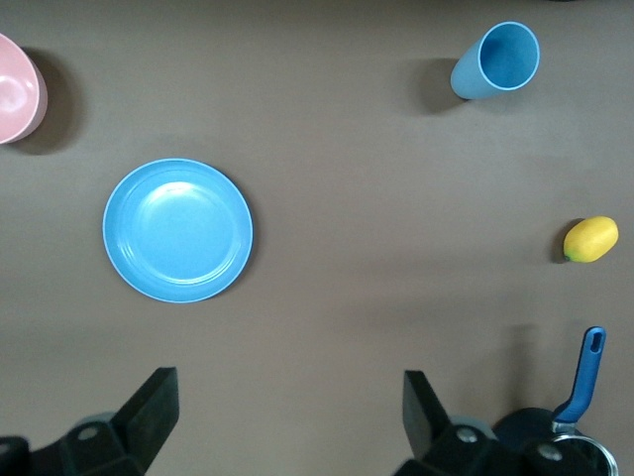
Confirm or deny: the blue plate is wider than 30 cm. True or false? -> False
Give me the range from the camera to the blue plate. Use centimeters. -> ~53.5 cm
